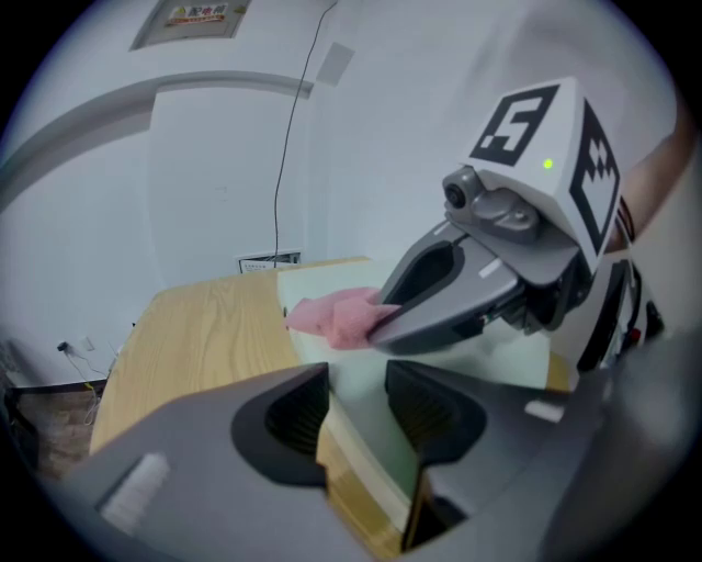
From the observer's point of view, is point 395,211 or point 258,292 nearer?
point 258,292

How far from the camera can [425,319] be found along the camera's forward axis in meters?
0.088

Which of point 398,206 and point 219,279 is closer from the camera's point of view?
point 219,279

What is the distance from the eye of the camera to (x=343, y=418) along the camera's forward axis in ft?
0.287

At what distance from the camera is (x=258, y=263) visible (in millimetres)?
669

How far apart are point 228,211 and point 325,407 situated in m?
0.753

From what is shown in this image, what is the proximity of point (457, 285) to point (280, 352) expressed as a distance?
0.651 ft

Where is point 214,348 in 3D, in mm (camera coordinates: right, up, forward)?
(-181, -89, 169)

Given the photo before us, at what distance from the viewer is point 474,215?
83 millimetres

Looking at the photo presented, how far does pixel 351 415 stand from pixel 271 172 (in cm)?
78.8

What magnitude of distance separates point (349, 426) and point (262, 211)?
2.484 ft

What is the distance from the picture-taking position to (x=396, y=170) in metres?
0.393

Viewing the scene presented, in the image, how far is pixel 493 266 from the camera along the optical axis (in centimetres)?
7.0

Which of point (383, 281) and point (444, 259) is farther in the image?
point (383, 281)

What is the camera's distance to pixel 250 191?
560mm

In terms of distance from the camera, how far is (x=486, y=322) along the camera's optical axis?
0.257 ft

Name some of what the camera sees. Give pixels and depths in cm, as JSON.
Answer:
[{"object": "cloth", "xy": [336, 317], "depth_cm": 12.1}]

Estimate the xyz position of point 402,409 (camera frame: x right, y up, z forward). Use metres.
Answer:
(0.026, -0.070, 0.074)
